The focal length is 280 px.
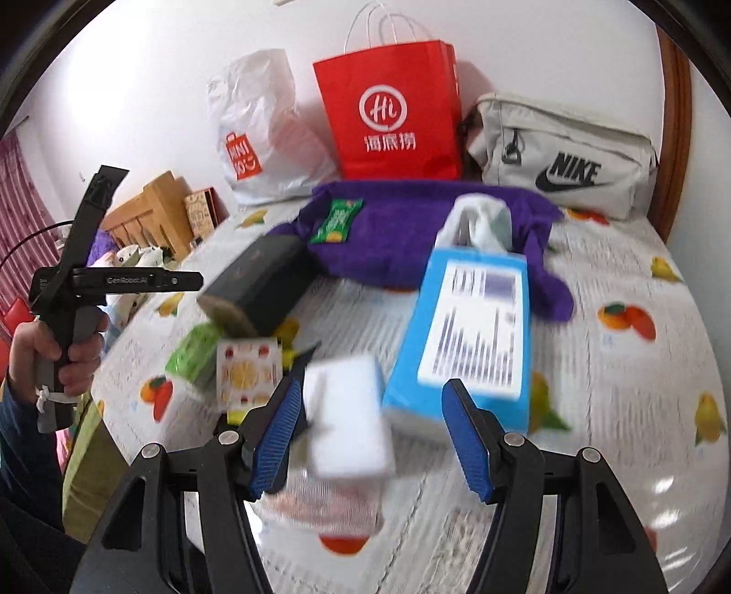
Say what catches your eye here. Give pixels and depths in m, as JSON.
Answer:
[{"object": "blurred white tissue pack", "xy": [347, 420], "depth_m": 0.160}, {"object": "small fruit-patterned pack", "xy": [249, 374], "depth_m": 0.222}, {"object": "grey Nike bag", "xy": [562, 160], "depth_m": 0.317}, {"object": "blue tissue box", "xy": [470, 329], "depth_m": 0.180}]

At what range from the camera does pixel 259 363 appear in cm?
23.0

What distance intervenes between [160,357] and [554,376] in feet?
1.492

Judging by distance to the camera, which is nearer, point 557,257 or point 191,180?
point 557,257

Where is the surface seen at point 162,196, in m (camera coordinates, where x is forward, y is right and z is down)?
(0.734, -0.741, -0.405)

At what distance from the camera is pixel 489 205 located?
9.64 inches

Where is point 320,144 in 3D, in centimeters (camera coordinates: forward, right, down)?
(48.6, -10.3, -33.1)

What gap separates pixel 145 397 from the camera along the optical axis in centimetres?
25.7

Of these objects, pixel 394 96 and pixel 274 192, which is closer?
pixel 394 96

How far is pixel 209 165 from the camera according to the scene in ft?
2.339

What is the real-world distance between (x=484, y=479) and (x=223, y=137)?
0.634 meters

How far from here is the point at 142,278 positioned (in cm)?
15.9

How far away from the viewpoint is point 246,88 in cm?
34.9

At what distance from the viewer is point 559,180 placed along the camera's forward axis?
0.338 metres

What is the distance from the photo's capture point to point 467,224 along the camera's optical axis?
0.822 ft

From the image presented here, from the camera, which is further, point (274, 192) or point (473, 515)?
point (274, 192)

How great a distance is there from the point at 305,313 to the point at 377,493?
0.203 metres

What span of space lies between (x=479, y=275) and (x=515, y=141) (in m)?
0.312
